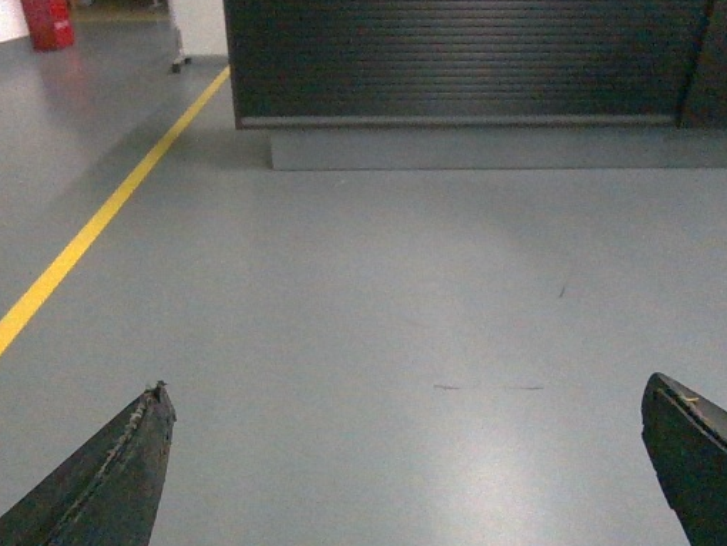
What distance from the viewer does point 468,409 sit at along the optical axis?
3.041 feet

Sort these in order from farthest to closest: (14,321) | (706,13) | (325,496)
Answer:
(706,13)
(14,321)
(325,496)

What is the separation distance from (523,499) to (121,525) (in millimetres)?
790

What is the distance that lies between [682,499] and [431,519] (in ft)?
2.38

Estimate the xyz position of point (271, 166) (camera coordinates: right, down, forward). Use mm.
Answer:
(-306, -356, 1907)

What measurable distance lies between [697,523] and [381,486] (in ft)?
2.47

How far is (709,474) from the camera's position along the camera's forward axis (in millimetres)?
83

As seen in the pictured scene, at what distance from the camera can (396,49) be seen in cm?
160.0

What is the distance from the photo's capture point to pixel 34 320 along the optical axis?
1118 millimetres

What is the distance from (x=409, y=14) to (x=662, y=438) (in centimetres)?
163.4

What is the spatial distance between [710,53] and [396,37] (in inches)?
35.49

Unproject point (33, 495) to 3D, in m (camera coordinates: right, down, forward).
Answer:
(-0.042, 0.029, 0.072)

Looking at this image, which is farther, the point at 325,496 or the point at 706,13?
the point at 706,13

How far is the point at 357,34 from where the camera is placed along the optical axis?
5.169 ft

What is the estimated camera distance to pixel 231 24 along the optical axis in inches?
60.74

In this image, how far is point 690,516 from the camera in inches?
3.46

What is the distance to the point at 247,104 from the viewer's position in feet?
5.44

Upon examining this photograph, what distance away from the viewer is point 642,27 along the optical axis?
1614mm

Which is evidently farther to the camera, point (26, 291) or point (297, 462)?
point (26, 291)

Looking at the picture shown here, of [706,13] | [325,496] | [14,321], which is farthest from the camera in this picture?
[706,13]

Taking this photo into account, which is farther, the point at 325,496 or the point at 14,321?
the point at 14,321

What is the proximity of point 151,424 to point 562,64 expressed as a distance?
178.4 centimetres

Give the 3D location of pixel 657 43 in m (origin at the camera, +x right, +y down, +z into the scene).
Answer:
(0.830, -0.650, 1.639)
